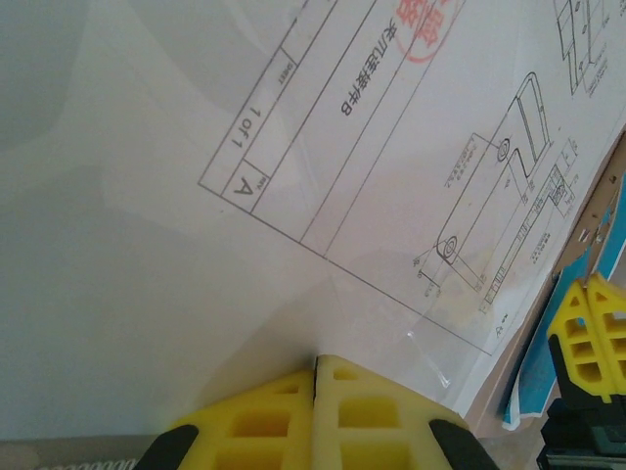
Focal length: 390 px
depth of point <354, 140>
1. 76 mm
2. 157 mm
1
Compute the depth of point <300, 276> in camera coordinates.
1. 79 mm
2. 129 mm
1
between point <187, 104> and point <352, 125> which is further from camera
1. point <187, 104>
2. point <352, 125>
2
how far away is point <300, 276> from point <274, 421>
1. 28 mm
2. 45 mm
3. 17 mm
1
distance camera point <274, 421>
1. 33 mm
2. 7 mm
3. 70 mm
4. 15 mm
3
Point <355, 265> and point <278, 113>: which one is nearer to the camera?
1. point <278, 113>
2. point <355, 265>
1
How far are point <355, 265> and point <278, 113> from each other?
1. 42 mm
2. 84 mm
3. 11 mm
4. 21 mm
1
